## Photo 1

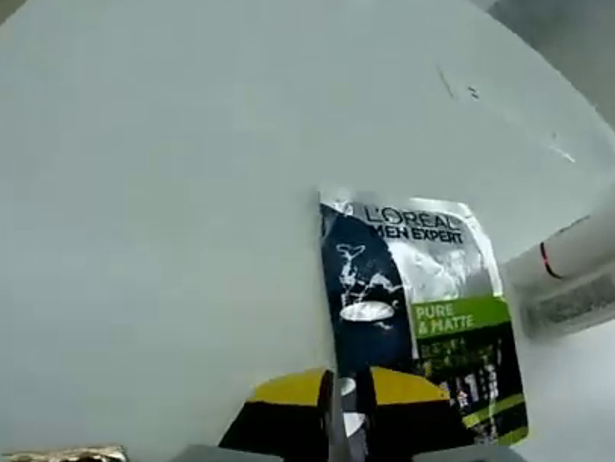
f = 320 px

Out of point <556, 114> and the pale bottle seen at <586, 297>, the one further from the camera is point <556, 114>.
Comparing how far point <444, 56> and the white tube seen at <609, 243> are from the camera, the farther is point <444, 56>.
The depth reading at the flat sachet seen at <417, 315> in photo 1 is 14.3 cm.
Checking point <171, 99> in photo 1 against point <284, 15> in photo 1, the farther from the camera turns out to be point <284, 15> in photo 1.
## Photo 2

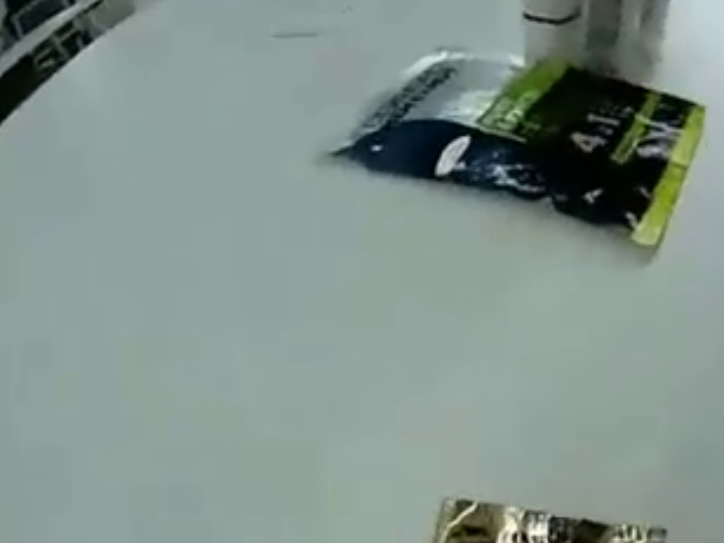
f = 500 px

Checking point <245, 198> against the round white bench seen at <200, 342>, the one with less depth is the round white bench seen at <200, 342>.
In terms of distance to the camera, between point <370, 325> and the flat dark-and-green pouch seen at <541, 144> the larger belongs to the flat dark-and-green pouch seen at <541, 144>.
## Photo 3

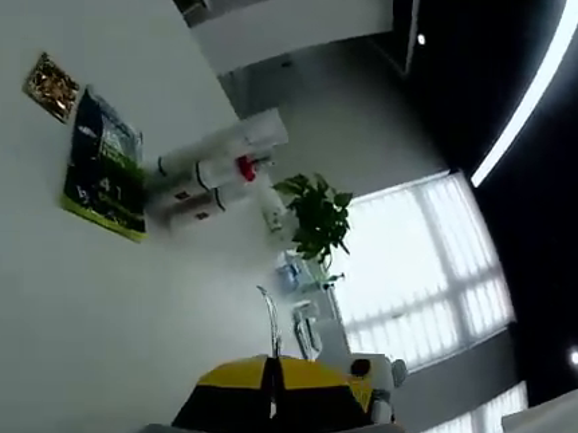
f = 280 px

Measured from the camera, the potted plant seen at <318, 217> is 115.5 cm away.
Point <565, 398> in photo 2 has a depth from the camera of 13.4 cm.
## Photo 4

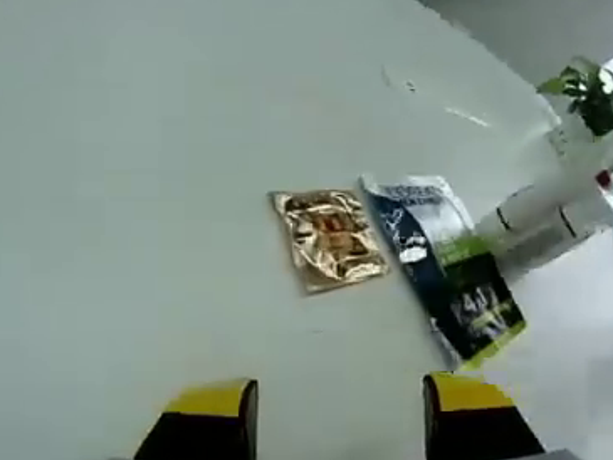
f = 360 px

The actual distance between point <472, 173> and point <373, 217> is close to 20.2 cm.
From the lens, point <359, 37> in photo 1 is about 26.9 cm away.
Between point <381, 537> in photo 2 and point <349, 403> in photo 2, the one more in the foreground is point <381, 537> in photo 2.
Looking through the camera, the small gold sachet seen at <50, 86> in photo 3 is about 17.3 cm away.
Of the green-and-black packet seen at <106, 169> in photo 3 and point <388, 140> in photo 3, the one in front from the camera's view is the green-and-black packet seen at <106, 169> in photo 3.
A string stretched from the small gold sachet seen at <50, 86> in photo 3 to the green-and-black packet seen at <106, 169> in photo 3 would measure 11.1 cm.
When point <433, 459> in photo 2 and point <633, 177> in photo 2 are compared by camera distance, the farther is point <633, 177> in photo 2.
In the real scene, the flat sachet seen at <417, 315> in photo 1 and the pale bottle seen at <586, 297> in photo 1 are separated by 10.5 cm, point to point.
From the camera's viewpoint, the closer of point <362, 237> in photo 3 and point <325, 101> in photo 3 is point <362, 237> in photo 3.
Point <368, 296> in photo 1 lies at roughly 14.3 cm from the camera.
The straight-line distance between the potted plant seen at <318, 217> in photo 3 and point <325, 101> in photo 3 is 235.9 cm.
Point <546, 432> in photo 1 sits 14.6 cm from the camera.
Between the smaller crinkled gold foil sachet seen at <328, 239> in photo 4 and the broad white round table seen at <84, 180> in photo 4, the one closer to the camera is the broad white round table.
